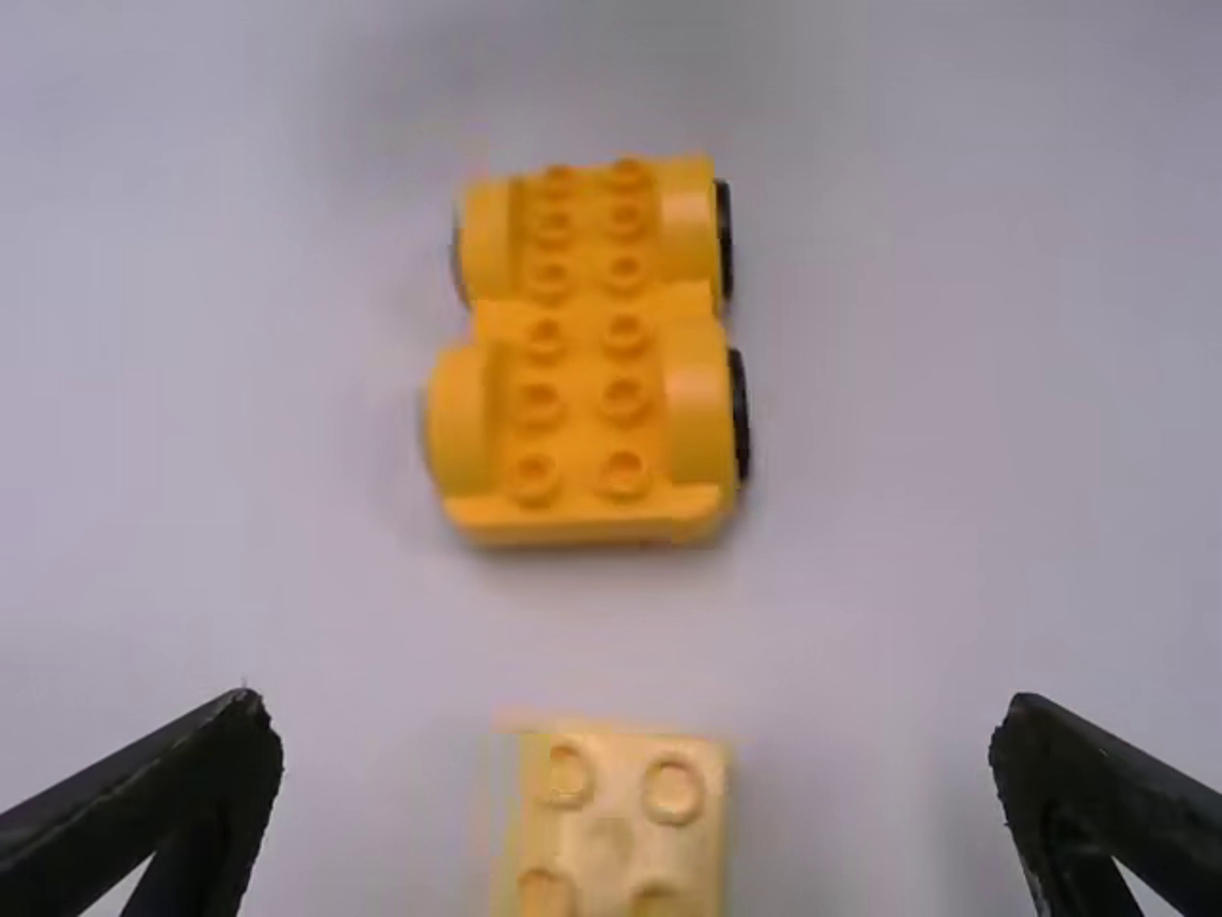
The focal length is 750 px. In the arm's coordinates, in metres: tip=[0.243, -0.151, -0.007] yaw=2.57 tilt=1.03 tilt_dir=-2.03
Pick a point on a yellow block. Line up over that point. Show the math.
Yellow block: pixel (615, 824)
Going straight down, the gripper lands at: (651, 761)
Offset right in the image ~ -0.005 m
Offset up in the image ~ -0.008 m
Image right, in the arm's axes = (cos(yaw), sin(yaw)) = (cos(2.57), sin(2.57)) = (-0.841, 0.541)
Image up, in the arm's axes = (-sin(yaw), cos(yaw)) = (-0.541, -0.841)
Move = offset right * image right + offset up * image up = -0.005 * (-0.841, 0.541) + (-0.008) * (-0.541, -0.841) = (0.009, 0.004) m
New position = tip + move = (0.243, -0.151) + (0.009, 0.004) = (0.252, -0.147) m
Length of the move = sqrt(0.009**2 + 0.004**2) = 0.010 m
Lined up before the move (within 0.02 m)? 0.010 < 0.02, so yes
